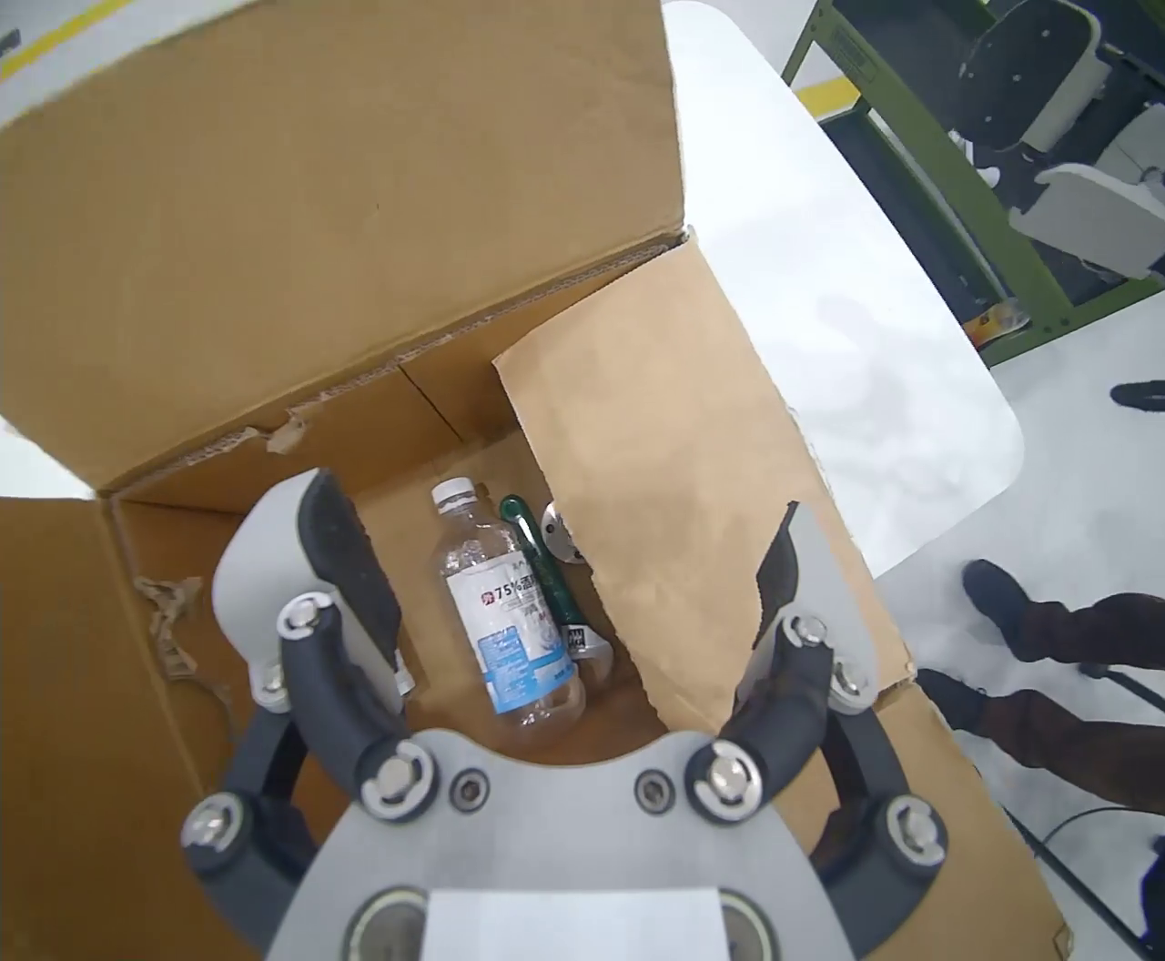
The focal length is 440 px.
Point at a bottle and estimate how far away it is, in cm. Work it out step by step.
Position in the image: (531, 679)
Endpoints: (445, 480), (555, 737)
Size in pixels = √((555 − 445)² + (737 − 480)²) = 280 px
True size ≈ 19.0 cm
Distance = focal length × true size / size in pixels = 440 × 19.0 / 280 = 29.9 cm
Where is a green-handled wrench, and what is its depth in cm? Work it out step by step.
Position in the image: (588, 649)
Endpoints: (503, 498), (606, 678)
Size in pixels = √((606 − 503)² + (678 − 498)²) = 207 px
True size ≈ 15.8 cm
Distance = focal length × true size / size in pixels = 440 × 15.8 / 207 = 33.6 cm
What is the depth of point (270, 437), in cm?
21.1
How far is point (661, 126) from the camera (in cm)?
18.5
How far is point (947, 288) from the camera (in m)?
0.951
